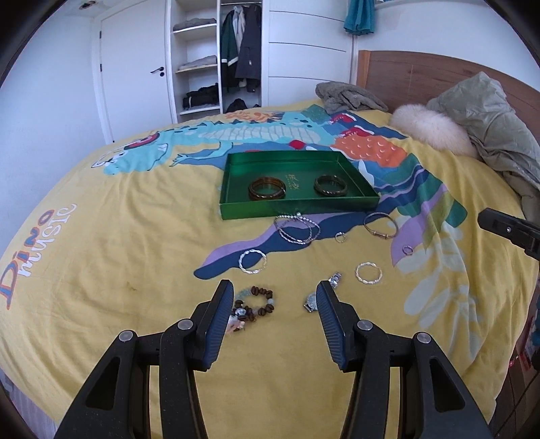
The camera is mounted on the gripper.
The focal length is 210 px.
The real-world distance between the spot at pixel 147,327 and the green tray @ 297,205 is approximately 30.0 cm.
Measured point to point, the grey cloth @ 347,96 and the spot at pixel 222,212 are 82.8 cm apart.
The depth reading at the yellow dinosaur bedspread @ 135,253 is 29.1 cm.
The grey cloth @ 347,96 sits 76.3 cm from the camera.
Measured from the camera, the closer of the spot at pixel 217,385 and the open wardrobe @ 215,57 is the spot at pixel 217,385.
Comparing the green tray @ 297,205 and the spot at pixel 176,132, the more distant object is the spot at pixel 176,132.
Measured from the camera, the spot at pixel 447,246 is 28.6 cm away.
